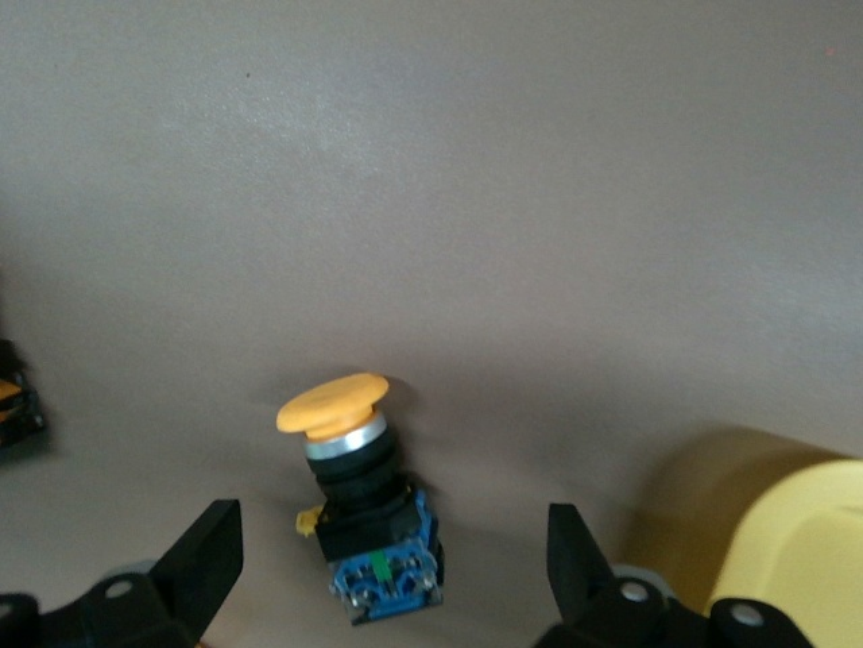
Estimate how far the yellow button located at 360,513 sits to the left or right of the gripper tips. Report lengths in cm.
left 1.3 cm

